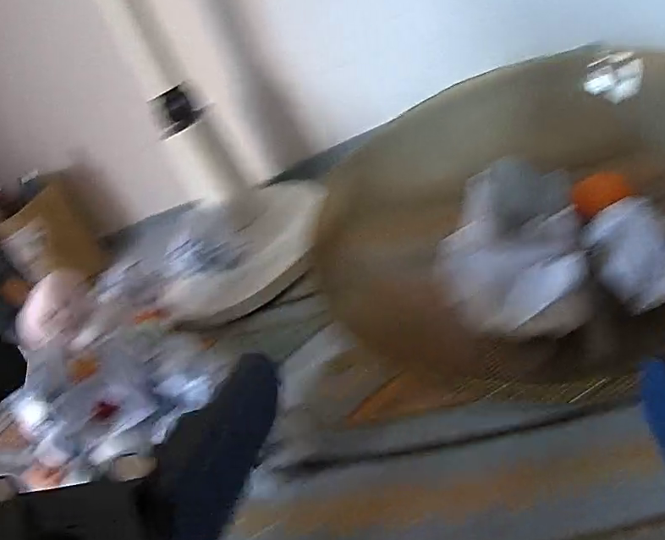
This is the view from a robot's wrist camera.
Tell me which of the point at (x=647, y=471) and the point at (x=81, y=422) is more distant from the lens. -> the point at (x=81, y=422)
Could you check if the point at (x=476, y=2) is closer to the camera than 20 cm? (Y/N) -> N
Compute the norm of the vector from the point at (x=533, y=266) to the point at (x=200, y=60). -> 35 cm
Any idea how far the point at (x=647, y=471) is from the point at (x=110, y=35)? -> 51 cm
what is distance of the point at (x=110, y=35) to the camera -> 43 cm
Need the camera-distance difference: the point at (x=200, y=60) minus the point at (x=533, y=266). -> 21 cm
